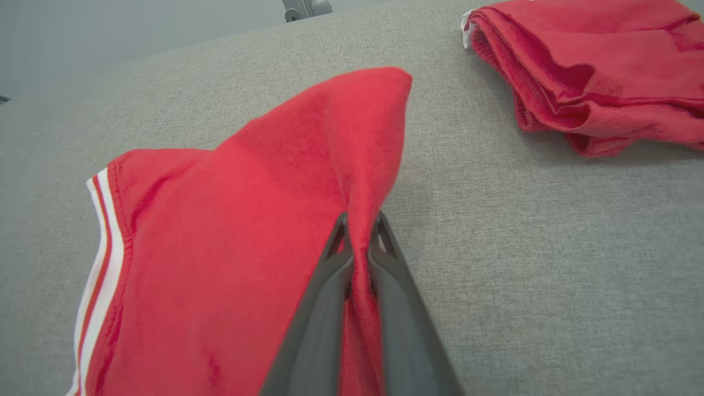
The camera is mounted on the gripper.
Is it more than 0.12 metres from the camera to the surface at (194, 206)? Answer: yes
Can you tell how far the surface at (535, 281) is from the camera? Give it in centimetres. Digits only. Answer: 14.1
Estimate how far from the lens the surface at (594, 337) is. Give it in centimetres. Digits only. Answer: 12.8
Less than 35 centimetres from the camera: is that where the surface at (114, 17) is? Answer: no
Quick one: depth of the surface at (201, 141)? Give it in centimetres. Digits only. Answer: 22.4
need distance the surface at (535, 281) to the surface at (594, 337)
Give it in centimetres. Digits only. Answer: 3.5
